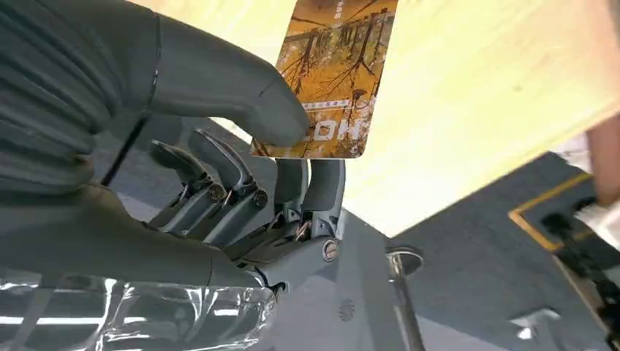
1. Give me the depth of the point at column 443, row 187. Measure in metres. No need to be exact. Number only.
0.47
2. Verify: the point at column 414, row 180 has smaller depth from the camera than the point at column 432, row 81. Yes or no?
No
3. I'm wondering how far the point at column 432, row 81 is from the point at column 576, row 41. Measure in metres. No need to be exact. Number only.
0.14
4. Between the point at column 505, row 14 and the point at column 539, row 89, how far is it, in metres? No need to be exact. Number only.
0.11
5. what is distance between the point at column 382, row 208 and the point at column 414, row 180
Measure in metres. No need to be exact. Number only.
0.07
6. Relative to the camera, is the point at column 382, row 208 farther off than the point at column 539, row 89? Yes or no?
Yes
7. Report the depth value at the point at column 505, row 14. Measure in metres. No need to be exact. Number only.
0.29
